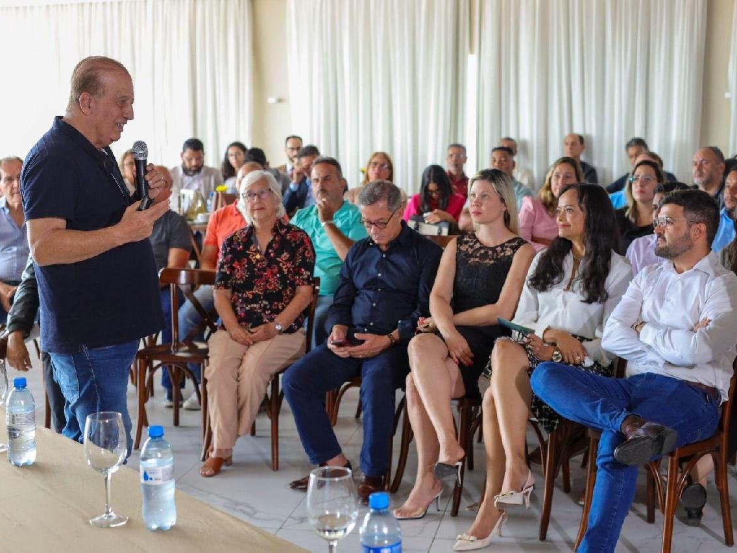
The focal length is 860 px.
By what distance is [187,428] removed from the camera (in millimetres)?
3845

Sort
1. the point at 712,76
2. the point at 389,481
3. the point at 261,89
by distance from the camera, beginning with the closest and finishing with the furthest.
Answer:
the point at 389,481 → the point at 712,76 → the point at 261,89

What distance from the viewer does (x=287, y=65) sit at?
8900mm

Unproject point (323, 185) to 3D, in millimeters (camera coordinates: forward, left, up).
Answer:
(4246, 222, 449)

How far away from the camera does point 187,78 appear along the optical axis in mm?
9159

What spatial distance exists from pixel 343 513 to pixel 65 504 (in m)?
0.55

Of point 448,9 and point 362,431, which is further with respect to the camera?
point 448,9

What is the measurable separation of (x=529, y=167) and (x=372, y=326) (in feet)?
16.1

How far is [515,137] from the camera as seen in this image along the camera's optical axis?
791 centimetres

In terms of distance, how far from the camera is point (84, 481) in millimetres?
1623

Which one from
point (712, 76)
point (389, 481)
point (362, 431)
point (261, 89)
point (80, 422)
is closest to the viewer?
point (80, 422)

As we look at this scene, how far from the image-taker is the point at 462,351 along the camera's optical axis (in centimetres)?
305

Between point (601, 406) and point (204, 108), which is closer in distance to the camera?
point (601, 406)

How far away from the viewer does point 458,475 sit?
2.87 metres

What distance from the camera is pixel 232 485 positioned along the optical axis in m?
3.19

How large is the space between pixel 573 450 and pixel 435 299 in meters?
0.74

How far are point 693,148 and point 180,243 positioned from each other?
15.9ft

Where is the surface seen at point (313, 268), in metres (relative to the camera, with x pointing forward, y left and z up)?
(3.69, 0.23, 0.03)

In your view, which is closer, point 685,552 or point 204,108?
point 685,552

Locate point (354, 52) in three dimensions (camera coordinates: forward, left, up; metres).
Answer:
(8.39, 0.14, 2.18)

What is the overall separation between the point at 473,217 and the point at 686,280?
865 mm

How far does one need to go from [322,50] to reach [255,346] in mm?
5646

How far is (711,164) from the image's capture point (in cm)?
503
